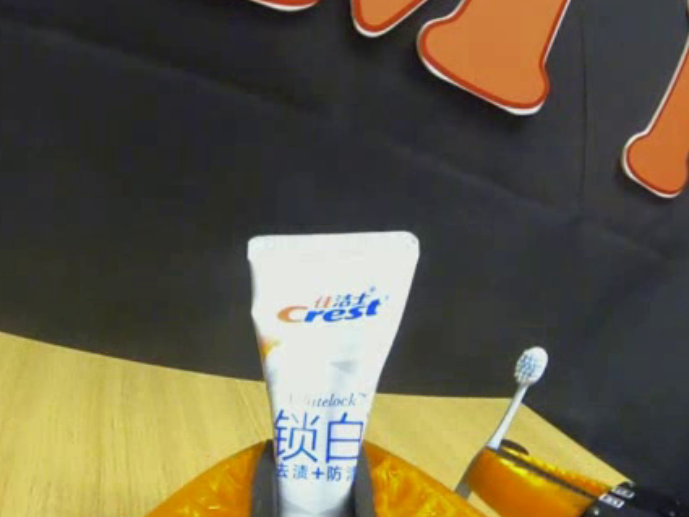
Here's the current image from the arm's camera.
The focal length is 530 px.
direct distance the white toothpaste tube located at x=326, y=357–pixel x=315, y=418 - 18 millimeters
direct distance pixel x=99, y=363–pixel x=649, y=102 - 732 millimeters
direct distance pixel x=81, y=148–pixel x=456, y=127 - 346 millimeters
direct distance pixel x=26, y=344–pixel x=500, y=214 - 530 millimeters
